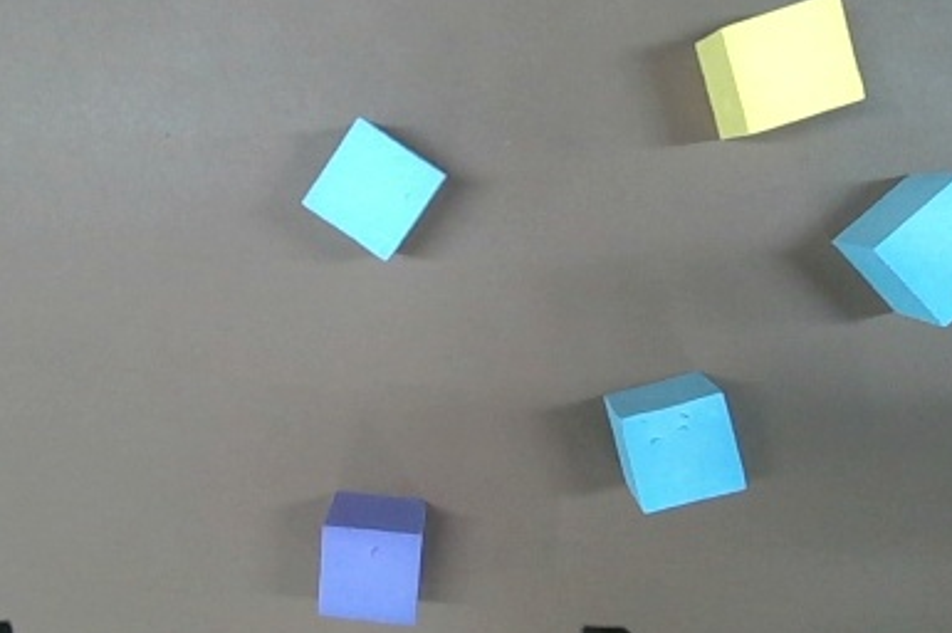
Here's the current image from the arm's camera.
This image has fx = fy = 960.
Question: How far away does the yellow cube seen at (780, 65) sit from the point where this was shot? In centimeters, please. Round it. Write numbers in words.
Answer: Fifty-one centimetres.

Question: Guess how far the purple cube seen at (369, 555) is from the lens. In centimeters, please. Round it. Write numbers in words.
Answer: Fifty-eight centimetres.

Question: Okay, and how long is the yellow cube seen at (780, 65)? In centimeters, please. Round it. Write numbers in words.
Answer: Nine centimetres.

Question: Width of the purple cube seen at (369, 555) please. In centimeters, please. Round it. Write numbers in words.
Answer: Six centimetres.

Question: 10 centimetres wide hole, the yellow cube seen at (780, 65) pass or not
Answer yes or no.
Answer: Yes.

